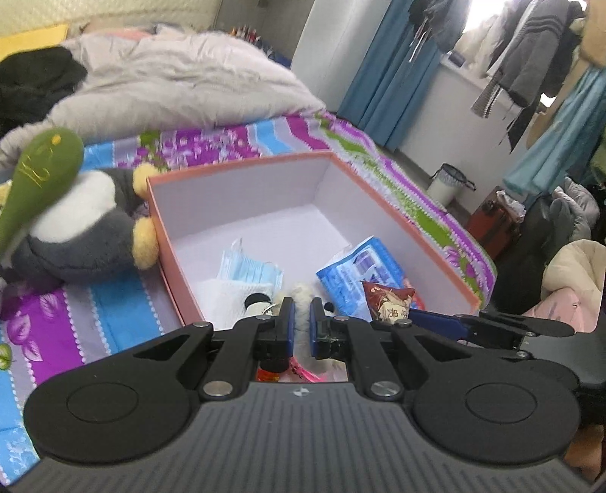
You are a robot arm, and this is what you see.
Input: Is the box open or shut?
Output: Open
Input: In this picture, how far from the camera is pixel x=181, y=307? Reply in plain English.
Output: The distance between the lens and pixel x=181, y=307 is 0.27 m.
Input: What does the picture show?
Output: A black gripper reaches over a box of small packets and other items on a bed, with plush toys, a duvet and hanging clothes around it.
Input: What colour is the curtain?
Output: The curtain is blue.
